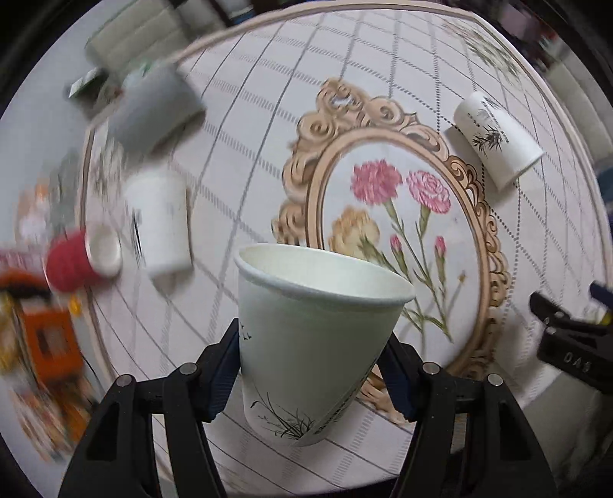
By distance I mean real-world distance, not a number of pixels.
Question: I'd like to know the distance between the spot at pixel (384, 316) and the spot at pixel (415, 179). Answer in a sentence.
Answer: From the spot at pixel (384, 316) to the spot at pixel (415, 179) it is 168 mm.

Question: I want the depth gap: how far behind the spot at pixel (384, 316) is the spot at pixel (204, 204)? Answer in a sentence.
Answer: The depth of the spot at pixel (204, 204) minus the depth of the spot at pixel (384, 316) comes out to 141 mm.

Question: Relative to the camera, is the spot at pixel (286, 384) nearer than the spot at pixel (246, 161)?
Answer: yes

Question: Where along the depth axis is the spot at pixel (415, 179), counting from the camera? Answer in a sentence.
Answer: From the look of it, the spot at pixel (415, 179) is 191 mm from the camera.

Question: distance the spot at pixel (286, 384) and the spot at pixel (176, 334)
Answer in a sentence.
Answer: The 3D distance between the spot at pixel (286, 384) and the spot at pixel (176, 334) comes to 192 mm.

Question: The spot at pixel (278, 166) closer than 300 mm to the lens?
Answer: yes

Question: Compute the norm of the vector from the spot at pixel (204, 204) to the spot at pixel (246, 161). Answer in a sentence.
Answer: The distance separating the spot at pixel (204, 204) and the spot at pixel (246, 161) is roughly 59 mm.

